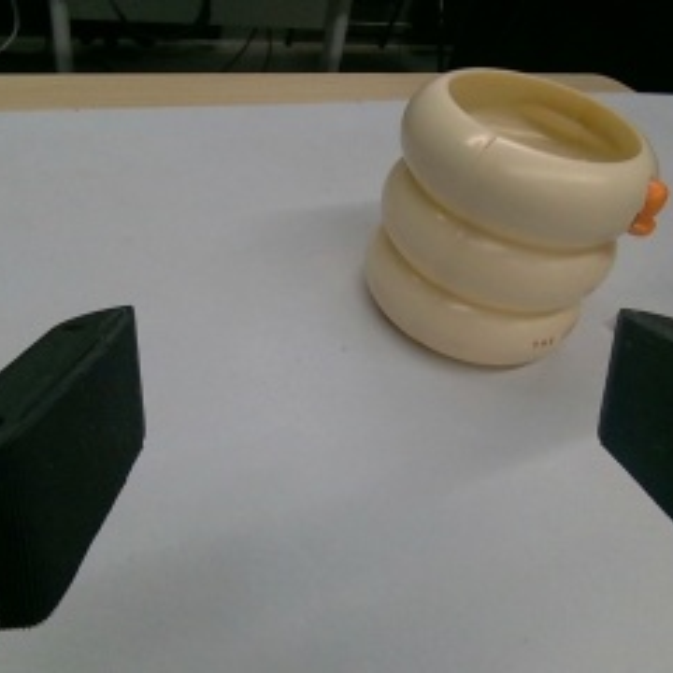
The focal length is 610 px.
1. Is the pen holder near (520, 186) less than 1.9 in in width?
No.
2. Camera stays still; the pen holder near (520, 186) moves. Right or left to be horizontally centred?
Left.
